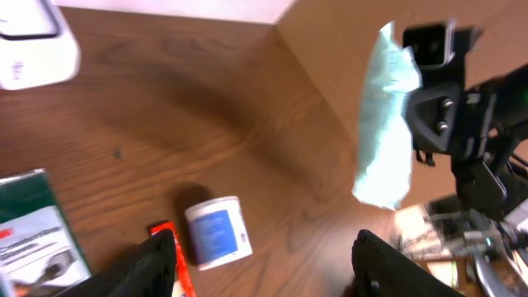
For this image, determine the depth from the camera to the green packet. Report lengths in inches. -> About 10.4 inches.
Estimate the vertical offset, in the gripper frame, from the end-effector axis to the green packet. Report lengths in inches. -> Down 5.8 inches.
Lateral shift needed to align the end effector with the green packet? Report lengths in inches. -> Left 8.7 inches.
